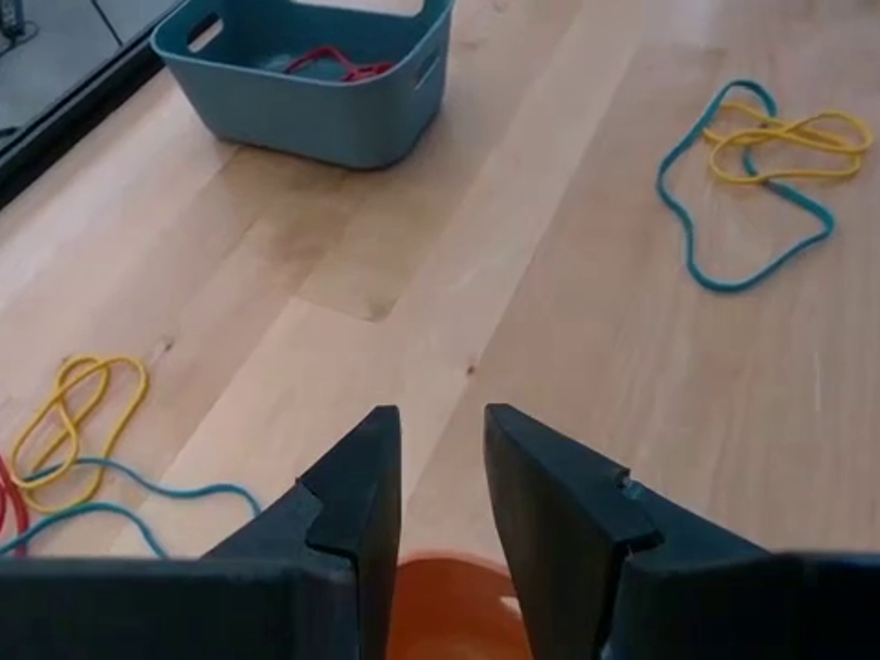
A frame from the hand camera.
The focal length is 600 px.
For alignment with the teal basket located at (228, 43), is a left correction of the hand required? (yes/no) yes
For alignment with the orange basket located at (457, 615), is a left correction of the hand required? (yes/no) no
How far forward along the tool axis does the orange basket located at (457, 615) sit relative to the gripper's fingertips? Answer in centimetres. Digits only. 3.7
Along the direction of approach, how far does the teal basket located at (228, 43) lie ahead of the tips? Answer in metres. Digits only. 0.312
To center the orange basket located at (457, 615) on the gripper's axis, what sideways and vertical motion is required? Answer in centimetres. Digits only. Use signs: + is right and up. [1.1, -7.9]
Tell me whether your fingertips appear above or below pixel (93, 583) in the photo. above
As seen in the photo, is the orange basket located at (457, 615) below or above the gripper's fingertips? below
